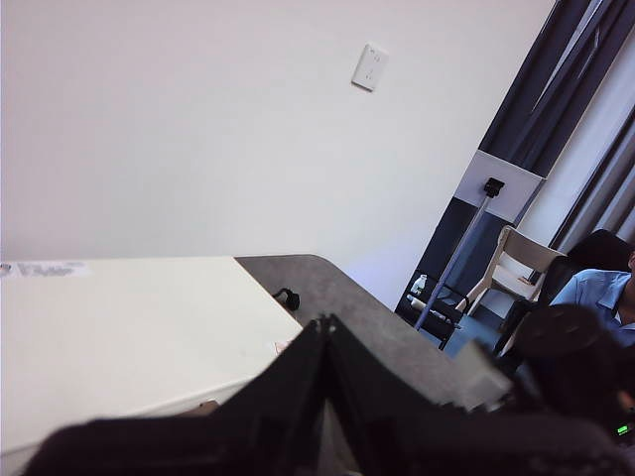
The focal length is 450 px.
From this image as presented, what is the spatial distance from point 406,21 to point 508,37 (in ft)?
1.618

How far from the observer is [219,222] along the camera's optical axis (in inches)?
38.17

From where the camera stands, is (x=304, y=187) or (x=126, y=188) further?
(x=304, y=187)

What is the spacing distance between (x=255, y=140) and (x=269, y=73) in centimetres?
13.2

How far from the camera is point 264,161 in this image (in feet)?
3.155

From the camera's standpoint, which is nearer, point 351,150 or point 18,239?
point 18,239

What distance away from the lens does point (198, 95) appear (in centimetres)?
78.5

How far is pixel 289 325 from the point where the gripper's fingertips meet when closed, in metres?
0.383

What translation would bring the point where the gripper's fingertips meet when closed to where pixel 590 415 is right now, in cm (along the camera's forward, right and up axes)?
(13.2, 14.9, -7.0)

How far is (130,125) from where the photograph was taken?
2.407 feet

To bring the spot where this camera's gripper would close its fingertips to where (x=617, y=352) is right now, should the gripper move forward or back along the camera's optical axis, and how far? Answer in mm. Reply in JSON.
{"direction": "forward", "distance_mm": 151}

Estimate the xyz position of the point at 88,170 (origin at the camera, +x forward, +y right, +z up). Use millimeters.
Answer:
(726, -379, 110)

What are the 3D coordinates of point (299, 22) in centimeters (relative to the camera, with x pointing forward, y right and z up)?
(84.3, -4.9, 40.4)

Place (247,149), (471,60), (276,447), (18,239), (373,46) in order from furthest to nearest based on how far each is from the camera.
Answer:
1. (471,60)
2. (373,46)
3. (247,149)
4. (18,239)
5. (276,447)

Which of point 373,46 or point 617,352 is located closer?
point 617,352

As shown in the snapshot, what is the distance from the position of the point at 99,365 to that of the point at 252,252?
74.9 centimetres

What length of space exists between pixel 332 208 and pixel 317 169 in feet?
0.519

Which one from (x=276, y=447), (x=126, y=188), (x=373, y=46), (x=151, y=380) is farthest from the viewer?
(x=373, y=46)

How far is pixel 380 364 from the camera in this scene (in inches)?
3.86

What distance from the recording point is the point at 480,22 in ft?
4.007

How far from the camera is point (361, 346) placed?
108mm

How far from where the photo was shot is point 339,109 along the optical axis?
1.033 metres

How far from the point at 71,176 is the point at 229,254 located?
39.7 cm

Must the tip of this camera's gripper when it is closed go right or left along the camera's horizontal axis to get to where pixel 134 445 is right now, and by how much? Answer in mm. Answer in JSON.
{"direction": "left", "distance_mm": 23}

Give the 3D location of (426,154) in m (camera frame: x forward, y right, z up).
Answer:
(1.385, 0.310, 0.260)

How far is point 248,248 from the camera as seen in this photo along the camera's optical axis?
42.23 inches

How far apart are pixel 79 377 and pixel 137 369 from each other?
41 millimetres
